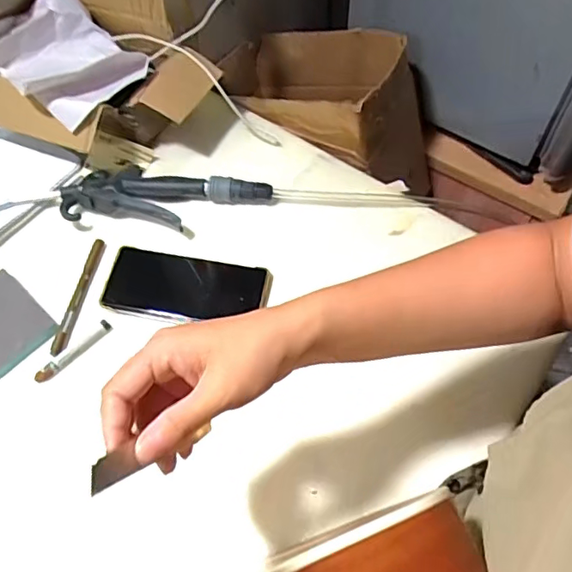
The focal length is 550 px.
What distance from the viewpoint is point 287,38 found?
797 millimetres

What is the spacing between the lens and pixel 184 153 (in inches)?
26.39

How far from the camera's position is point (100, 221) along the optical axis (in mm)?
618

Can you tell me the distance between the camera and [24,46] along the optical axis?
0.637 meters

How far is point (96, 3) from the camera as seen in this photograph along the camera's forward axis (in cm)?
64.8

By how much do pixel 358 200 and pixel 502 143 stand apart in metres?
0.290

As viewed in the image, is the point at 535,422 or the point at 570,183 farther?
the point at 570,183

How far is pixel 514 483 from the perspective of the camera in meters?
0.280

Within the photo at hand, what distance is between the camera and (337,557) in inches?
10.44

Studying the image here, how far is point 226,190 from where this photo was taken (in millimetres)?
621

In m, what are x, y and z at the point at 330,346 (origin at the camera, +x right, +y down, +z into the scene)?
(0.027, 0.036, 0.328)

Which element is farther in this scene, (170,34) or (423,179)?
(423,179)

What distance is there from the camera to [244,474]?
1.819 ft

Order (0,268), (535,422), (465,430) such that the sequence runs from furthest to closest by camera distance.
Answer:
(0,268)
(465,430)
(535,422)

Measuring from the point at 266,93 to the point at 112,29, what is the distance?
0.289m

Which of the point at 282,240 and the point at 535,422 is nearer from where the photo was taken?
the point at 535,422

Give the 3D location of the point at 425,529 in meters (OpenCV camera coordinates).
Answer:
(0.074, 0.129, 0.289)

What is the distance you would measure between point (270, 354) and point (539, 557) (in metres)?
0.156

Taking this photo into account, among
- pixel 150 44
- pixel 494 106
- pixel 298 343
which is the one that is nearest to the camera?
pixel 298 343

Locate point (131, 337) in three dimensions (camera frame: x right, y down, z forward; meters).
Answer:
(-0.155, 0.051, 0.547)

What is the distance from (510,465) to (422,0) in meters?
0.764

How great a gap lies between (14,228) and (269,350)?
17.20 inches

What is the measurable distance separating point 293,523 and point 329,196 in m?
0.339
